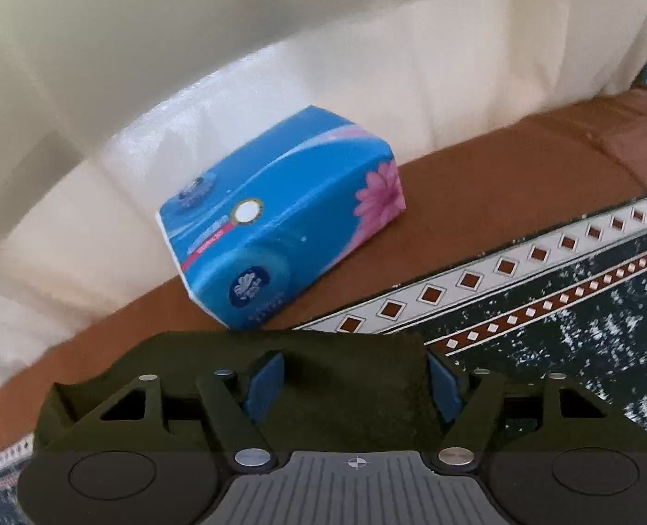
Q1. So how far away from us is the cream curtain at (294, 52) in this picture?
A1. 18.2 cm.

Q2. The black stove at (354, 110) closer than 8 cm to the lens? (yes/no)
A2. Can't see any black stove.

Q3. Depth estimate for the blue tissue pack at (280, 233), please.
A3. 17.9 cm.

